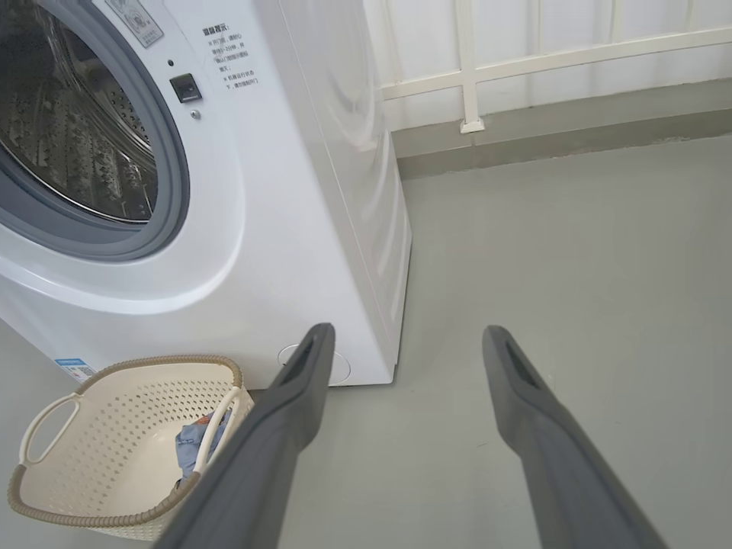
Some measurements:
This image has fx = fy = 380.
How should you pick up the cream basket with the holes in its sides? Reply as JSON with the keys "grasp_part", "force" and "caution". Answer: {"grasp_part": "one of the looped handles", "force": "gentle but firm", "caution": "keep it level so the cloth inside does not fall out"}
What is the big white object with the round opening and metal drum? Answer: A front-loading washing machine
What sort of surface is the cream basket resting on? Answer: A smooth grey floor
Checking: how far is the white railing at (596, 52) from my camera right now? Roughly is fine. Answer: Relative to the camera, the white railing at (596, 52) sits at a depth of 93 centimeters.
